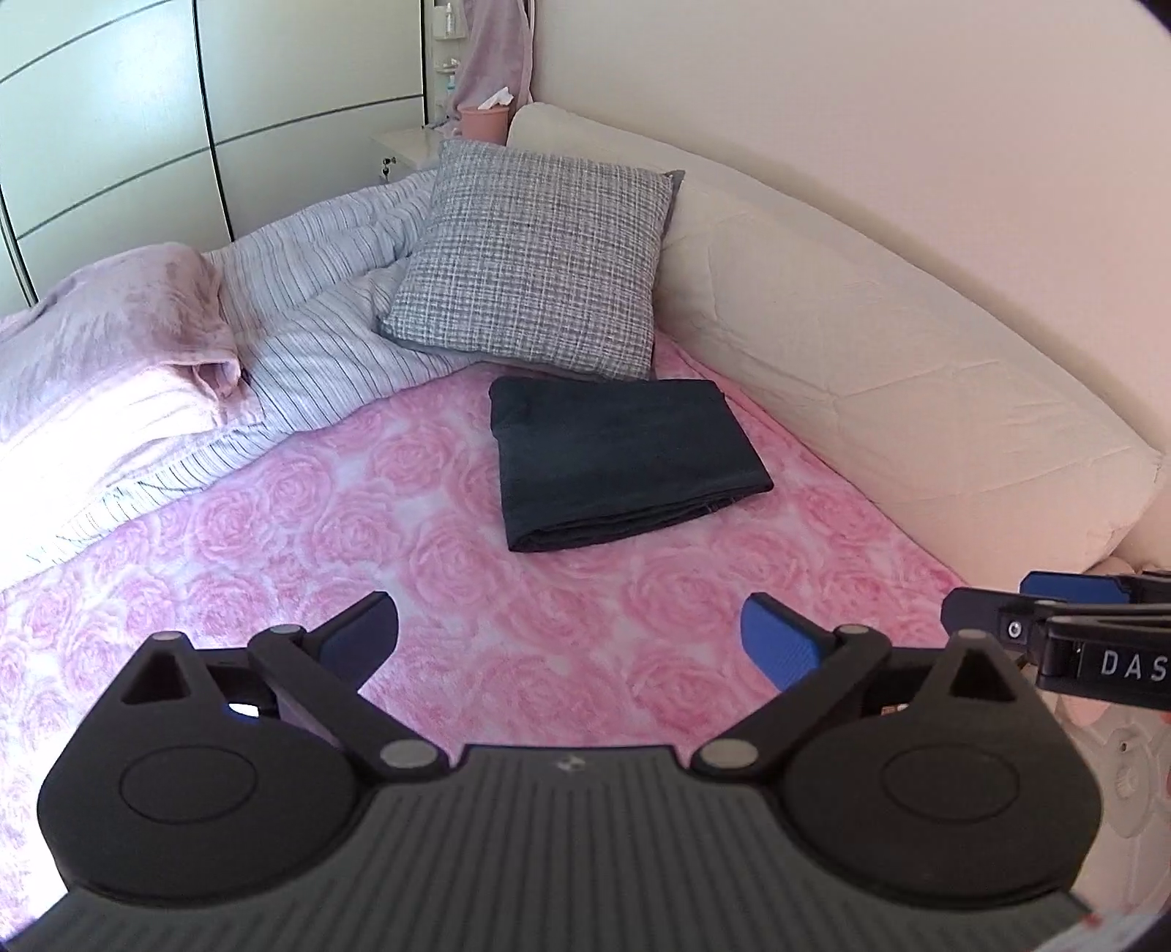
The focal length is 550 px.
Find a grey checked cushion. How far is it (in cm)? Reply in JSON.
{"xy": [542, 257], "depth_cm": 72.1}
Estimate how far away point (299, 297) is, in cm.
82.2
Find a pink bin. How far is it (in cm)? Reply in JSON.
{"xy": [484, 121], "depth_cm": 118.6}
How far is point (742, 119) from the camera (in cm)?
76.4
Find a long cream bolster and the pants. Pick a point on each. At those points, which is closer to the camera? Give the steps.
Long cream bolster: pixel (879, 367), depth ≈ 60.3 cm
Pants: pixel (623, 462), depth ≈ 69.2 cm
Comparison: 60.3 < 69.2
Closer to the camera: long cream bolster
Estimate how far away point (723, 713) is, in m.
0.503
